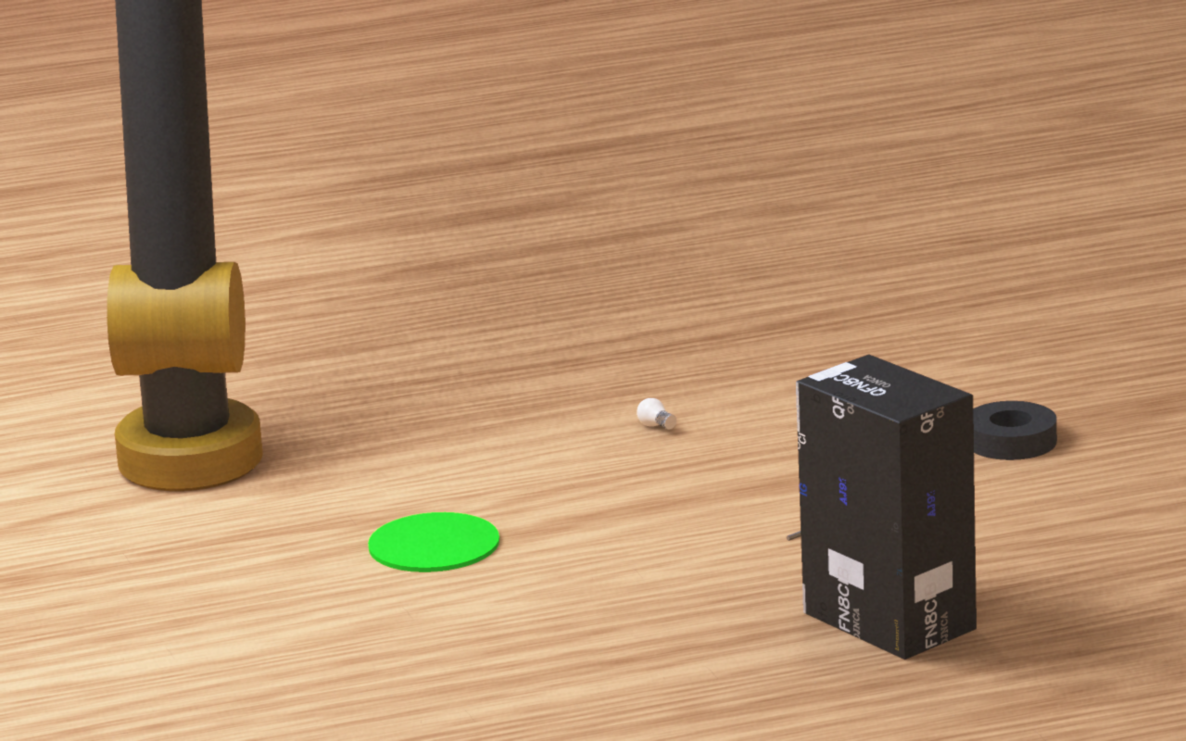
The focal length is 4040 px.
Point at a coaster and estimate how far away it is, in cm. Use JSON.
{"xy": [434, 542], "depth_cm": 291.1}
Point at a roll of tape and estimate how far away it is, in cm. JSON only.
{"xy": [1014, 430], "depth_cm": 300.9}
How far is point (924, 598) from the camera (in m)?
2.703
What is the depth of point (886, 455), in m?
2.662
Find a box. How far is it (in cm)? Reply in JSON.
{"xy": [887, 505], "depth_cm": 267.6}
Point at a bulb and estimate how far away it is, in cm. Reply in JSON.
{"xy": [655, 414], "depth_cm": 308.1}
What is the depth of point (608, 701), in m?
2.674
